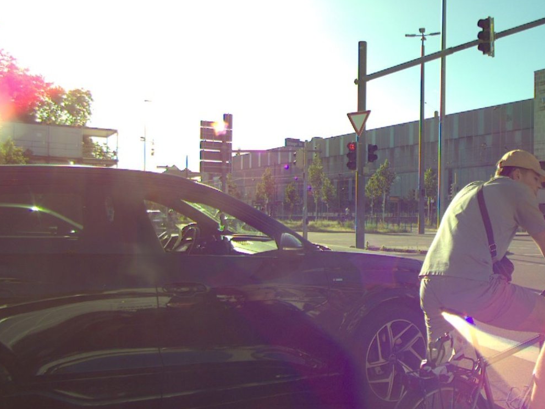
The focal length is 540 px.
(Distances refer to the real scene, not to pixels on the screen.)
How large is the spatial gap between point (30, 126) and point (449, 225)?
48879 mm

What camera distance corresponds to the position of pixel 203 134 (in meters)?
33.3

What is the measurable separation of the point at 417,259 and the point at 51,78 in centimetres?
7357

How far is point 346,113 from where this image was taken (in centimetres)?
1632

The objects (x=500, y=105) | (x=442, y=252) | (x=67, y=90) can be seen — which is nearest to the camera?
(x=442, y=252)

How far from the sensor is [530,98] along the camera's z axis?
7093 cm

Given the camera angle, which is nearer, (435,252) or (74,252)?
(435,252)

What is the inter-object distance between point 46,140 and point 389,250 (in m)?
47.0

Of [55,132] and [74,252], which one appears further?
[55,132]

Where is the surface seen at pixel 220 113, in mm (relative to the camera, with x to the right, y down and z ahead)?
(-3062, -5401, 33905)

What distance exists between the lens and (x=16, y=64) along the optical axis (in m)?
54.3

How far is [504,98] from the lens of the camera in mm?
74668

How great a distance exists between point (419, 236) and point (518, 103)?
7911 centimetres

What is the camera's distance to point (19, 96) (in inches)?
2613

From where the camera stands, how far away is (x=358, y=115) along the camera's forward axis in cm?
1604

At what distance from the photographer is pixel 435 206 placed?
8.26 feet

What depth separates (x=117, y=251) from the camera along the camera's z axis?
3229 millimetres

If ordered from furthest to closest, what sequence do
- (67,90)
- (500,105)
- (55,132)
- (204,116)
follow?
(500,105)
(67,90)
(55,132)
(204,116)

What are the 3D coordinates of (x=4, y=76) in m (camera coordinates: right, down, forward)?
(-23.93, -11.10, 52.00)

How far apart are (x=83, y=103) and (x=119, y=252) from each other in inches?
2685

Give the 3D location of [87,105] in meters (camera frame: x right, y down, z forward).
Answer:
(-21.77, -11.32, 67.83)

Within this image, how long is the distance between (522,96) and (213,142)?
55.4 m

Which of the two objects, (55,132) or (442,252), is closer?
(442,252)
